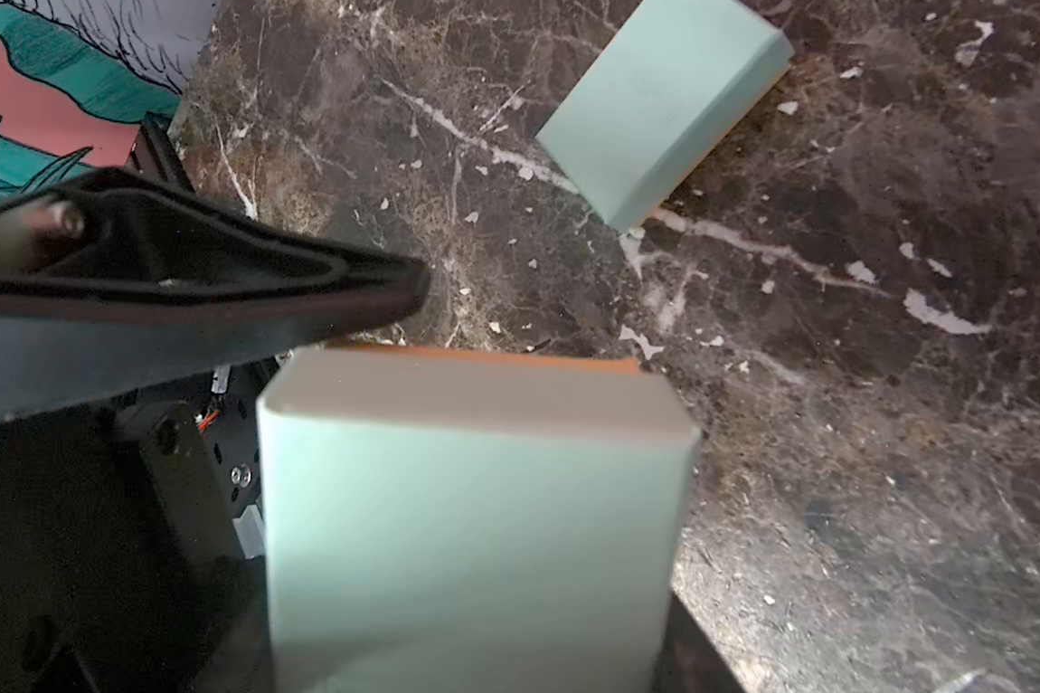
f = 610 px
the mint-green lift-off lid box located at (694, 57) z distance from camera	21.3 centimetres
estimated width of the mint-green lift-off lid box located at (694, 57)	5.4 centimetres
